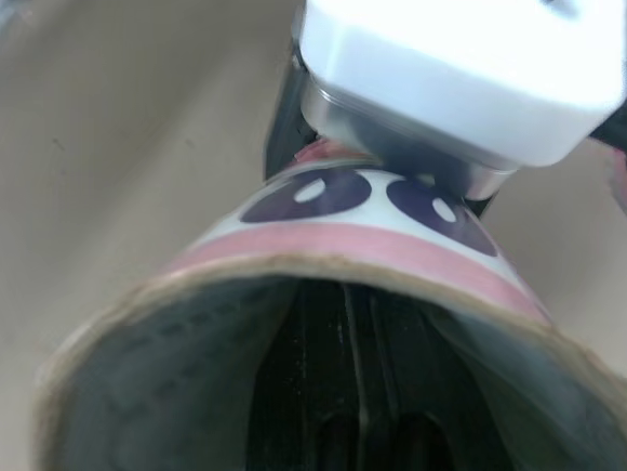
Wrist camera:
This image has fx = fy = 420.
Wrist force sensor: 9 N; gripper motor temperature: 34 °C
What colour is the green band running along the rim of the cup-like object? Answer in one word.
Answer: Pink
So how far is the point at <289, 261> from the spot at <167, 106>?
Answer: It comes to 0.185 meters.
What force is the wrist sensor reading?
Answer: The wrist force sensor reads 9 N.
The spot at <349, 185> and the spot at <2, 83>: which of them is farther from the lens?
Answer: The spot at <2, 83> lies farther out.
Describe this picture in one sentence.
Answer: A close, blurry view shows a paper cup-like object with a pink band and dark cartoon eyes around a black gripper, with a white rounded object just behind it and a plain beige surface in the background.
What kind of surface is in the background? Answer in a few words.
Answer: A plain beige surface
